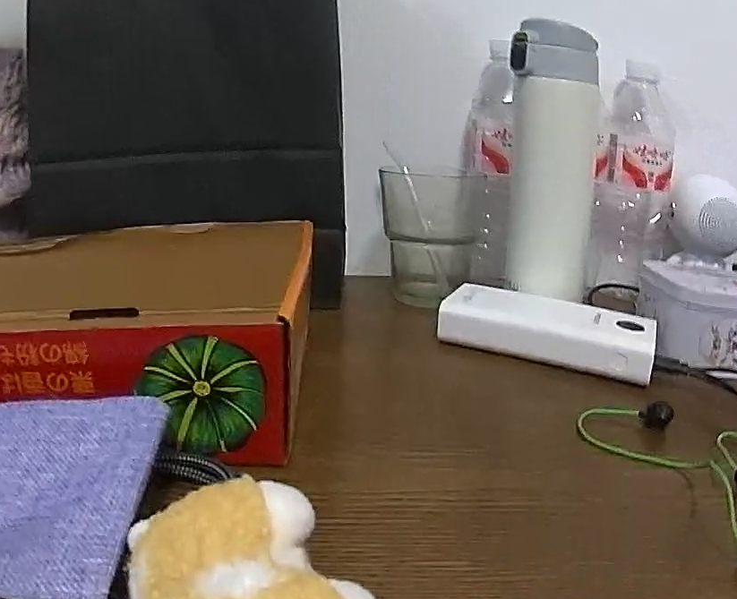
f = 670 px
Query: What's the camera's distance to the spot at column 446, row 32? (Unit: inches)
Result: roughly 23.2 inches
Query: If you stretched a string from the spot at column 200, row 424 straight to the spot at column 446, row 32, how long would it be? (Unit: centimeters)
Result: roughly 45.7 centimeters
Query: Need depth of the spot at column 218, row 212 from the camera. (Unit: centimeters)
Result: roughly 51.8 centimeters
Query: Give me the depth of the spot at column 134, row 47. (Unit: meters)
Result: roughly 0.486 meters
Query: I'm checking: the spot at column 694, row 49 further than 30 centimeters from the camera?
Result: yes
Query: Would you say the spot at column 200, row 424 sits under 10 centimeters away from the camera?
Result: no
